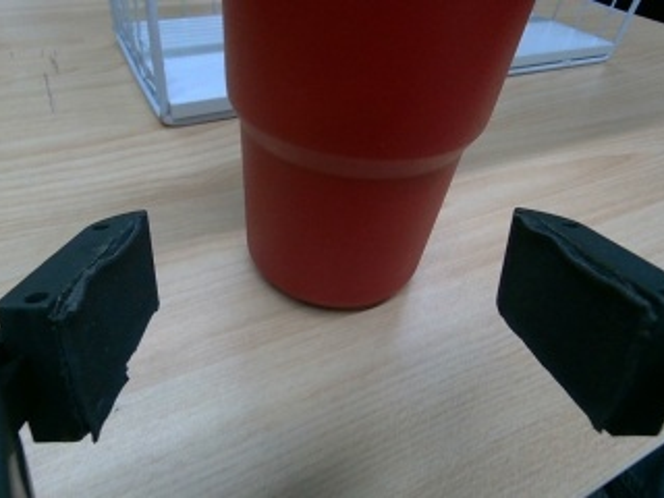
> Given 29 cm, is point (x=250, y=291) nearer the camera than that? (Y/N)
Y
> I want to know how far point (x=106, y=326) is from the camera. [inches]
Depth: 3.0 in.
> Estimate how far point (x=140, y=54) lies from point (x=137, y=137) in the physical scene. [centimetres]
Around 8.8 cm.
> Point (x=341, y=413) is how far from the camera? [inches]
About 5.4 in from the camera.
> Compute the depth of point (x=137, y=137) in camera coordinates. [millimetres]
Point (x=137, y=137) sits about 242 mm away.
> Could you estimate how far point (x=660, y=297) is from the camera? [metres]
About 0.070 m.
